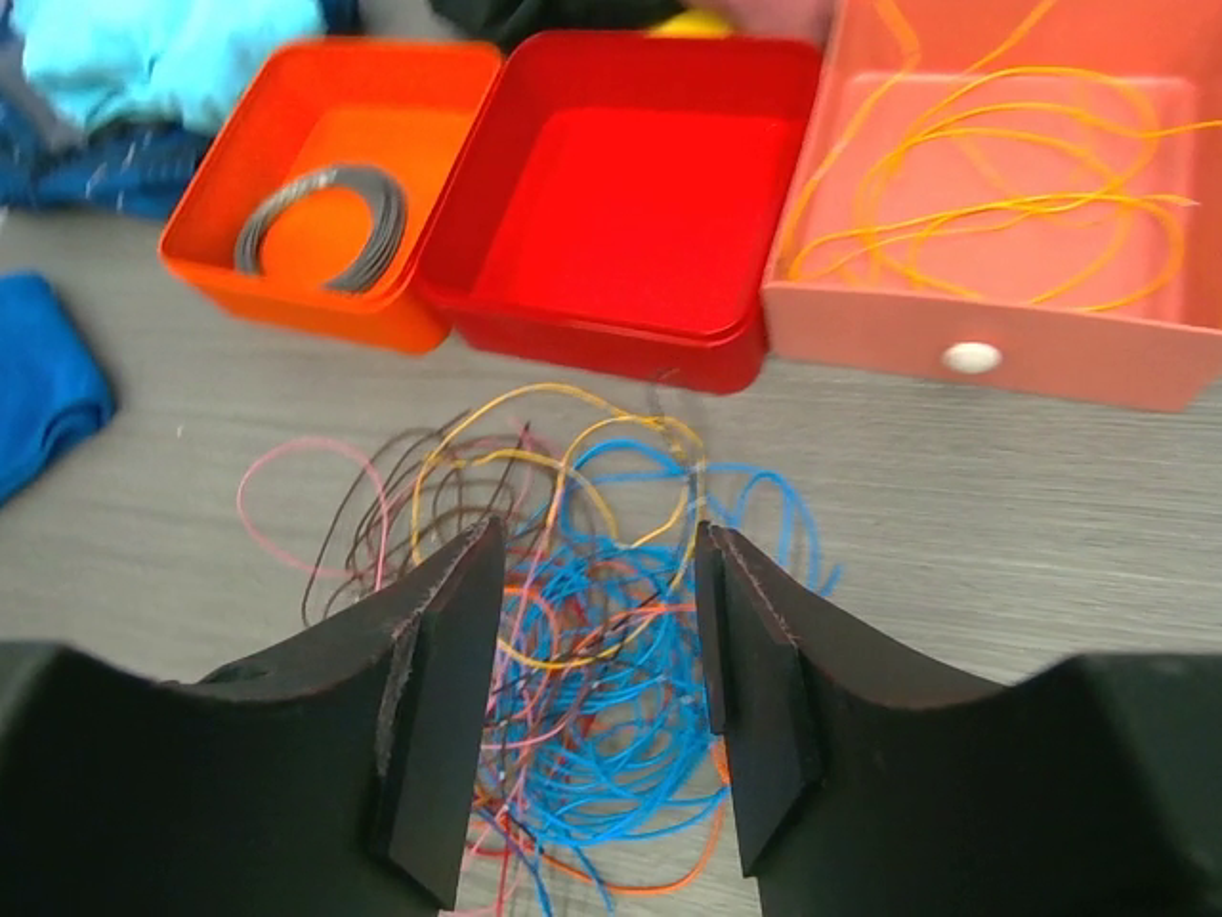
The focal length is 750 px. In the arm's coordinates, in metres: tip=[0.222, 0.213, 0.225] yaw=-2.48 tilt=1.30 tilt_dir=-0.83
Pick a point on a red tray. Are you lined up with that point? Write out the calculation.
Red tray: pixel (600, 237)
Where the gripper would land, going straight down: (738, 682)
Gap right in the picture ≈ -0.064 m
Gap up in the picture ≈ 0.253 m
Picture right, in the arm's axes = (cos(yaw), sin(yaw)) = (cos(-2.48), sin(-2.48)) = (-0.789, -0.614)
Picture up, in the arm's axes = (-sin(yaw), cos(yaw)) = (0.614, -0.789)
Move = gap right * picture right + gap up * picture up = -0.064 * (-0.789, -0.614) + 0.253 * (0.614, -0.789) = (0.206, -0.160) m
New position = tip + move = (0.222, 0.213) + (0.206, -0.160) = (0.428, 0.053) m
Length of the move = sqrt(0.206^2 + (-0.160)^2) = 0.261 m
Lined up (within 0.02 m)? 0.261 >= 0.02, so no
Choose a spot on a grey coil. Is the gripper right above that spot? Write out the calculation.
Grey coil: pixel (371, 182)
Where the gripper would land, going straight down: (738, 682)
Gap right in the picture ≈ -0.221 m
Gap up in the picture ≈ 0.324 m
Picture right, in the arm's axes = (cos(yaw), sin(yaw)) = (cos(-2.48), sin(-2.48)) = (-0.789, -0.614)
Picture up, in the arm's axes = (-sin(yaw), cos(yaw)) = (0.614, -0.789)
Move = gap right * picture right + gap up * picture up = -0.221 * (-0.789, -0.614) + 0.324 * (0.614, -0.789) = (0.373, -0.120) m
New position = tip + move = (0.222, 0.213) + (0.373, -0.120) = (0.595, 0.093) m
Length of the move = sqrt(0.373^2 + (-0.120)^2) = 0.392 m
Lined up (within 0.02 m)? 0.392 >= 0.02, so no
